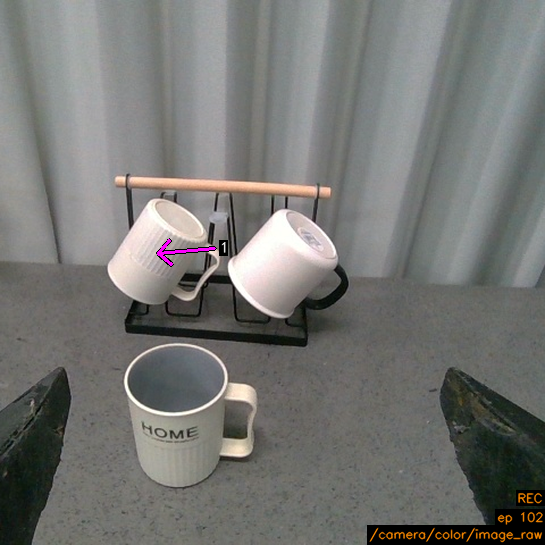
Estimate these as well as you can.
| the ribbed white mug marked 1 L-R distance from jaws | Left: 0.063 m |
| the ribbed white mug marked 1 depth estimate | 0.478 m |
